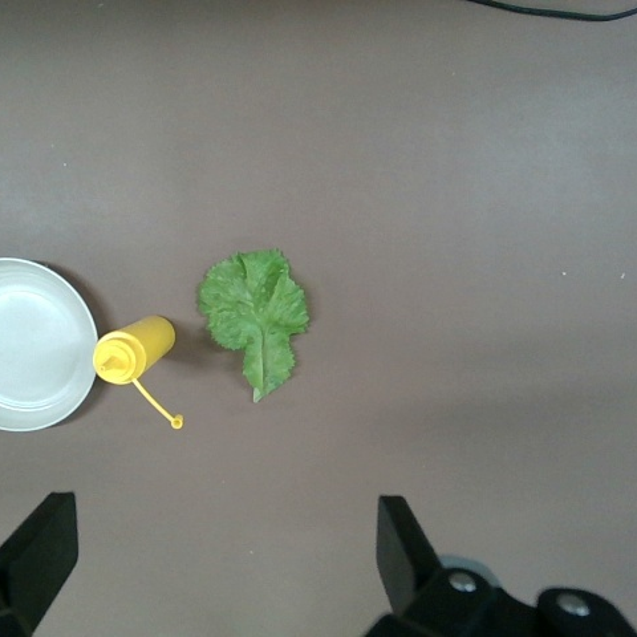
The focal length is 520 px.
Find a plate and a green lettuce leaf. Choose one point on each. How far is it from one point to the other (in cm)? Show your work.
Plate: pixel (11, 328), depth ≈ 59.2 cm
Green lettuce leaf: pixel (252, 304), depth ≈ 56.9 cm
Difference across the image ≈ 28.2 cm
Depth difference = 59.2 − 56.9 = 2.3 cm
Total distance = √(difference across the image² + depth difference²) = √(28.2² + 2.3²) = 28.3 cm
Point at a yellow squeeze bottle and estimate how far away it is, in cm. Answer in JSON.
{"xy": [128, 351], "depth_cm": 44.5}
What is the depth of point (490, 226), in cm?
56.5
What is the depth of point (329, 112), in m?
0.554
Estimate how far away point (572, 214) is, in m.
0.560
